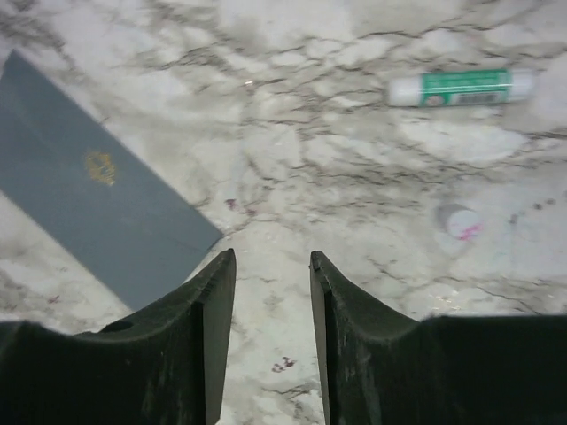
[request] Which way is the green glue stick from the fingertips, left or right, and how far in cm?
[reply] 12.0 to the right
[request] From the fingertips, how far forward (along the gripper axis) is the green glue stick in cm? Digits only.
[reply] 10.2
